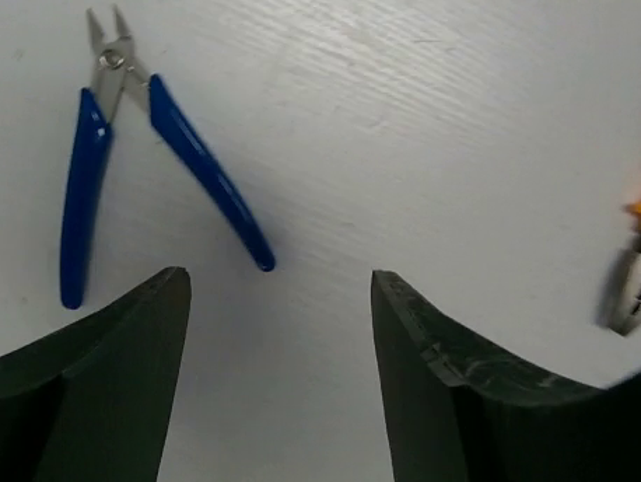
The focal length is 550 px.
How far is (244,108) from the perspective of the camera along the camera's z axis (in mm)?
224

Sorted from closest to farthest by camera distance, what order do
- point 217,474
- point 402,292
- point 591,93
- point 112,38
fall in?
point 402,292 → point 112,38 → point 591,93 → point 217,474

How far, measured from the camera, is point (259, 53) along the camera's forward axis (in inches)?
8.63

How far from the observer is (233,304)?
0.24m

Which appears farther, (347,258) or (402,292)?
(347,258)

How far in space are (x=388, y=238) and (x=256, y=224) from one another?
0.06 metres

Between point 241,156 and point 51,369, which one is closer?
point 51,369

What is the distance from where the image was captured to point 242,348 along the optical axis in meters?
0.25

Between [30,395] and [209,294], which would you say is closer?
[30,395]

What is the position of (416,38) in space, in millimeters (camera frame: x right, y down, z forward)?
(39, -83, 223)

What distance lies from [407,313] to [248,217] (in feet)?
0.43

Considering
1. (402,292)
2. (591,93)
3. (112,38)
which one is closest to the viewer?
(402,292)

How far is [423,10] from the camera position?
8.70 inches

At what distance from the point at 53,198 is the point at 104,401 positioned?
0.16 m

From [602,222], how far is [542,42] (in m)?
0.08

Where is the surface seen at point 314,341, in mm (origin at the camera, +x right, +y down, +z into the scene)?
(-3, 45, 253)

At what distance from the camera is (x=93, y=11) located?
0.21 metres

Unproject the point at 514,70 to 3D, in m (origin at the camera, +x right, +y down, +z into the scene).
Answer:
(0.081, -0.071, 0.230)

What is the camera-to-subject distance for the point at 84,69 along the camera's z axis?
0.702ft

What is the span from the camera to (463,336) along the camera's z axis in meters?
0.10

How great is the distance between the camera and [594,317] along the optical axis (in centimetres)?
26.2

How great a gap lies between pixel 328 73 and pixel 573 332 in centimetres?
16.5
